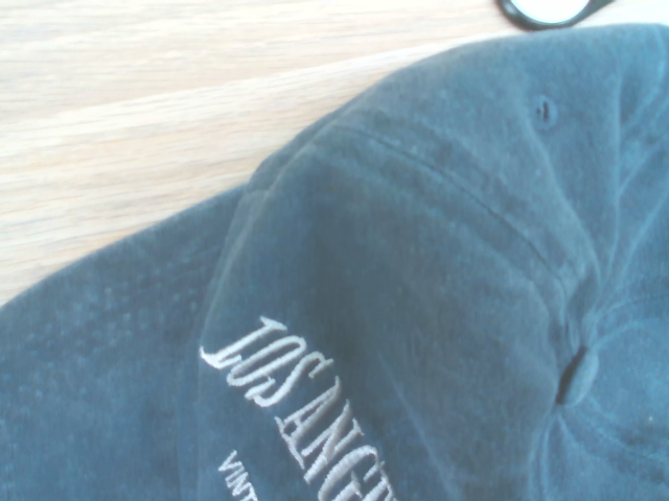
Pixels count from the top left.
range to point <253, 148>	0.18 m.
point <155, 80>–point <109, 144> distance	0.02 m.
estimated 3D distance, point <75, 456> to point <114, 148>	0.08 m.
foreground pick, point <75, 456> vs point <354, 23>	Point <75, 456>.
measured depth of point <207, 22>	0.18 m.
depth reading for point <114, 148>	0.17 m.
